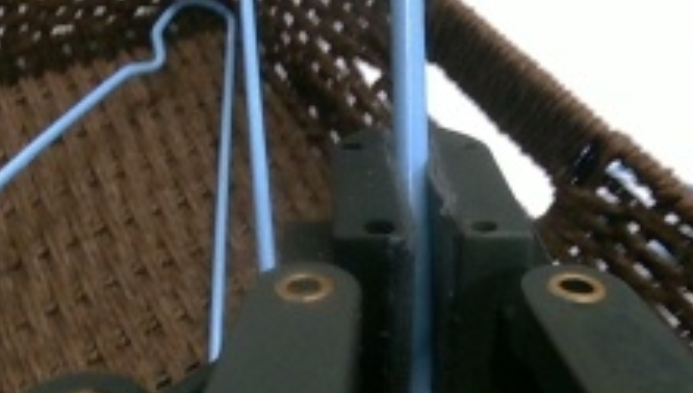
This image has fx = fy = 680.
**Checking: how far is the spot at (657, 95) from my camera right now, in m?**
Looks like 0.437 meters.

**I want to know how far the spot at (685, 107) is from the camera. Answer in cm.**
43.6 centimeters from the camera.

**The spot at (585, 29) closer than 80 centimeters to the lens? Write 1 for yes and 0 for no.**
1

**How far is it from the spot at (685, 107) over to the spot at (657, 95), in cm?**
Just about 2.0 centimeters.

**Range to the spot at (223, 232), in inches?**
Estimated at 11.2 inches.

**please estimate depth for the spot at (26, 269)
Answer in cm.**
About 25.9 centimeters from the camera.

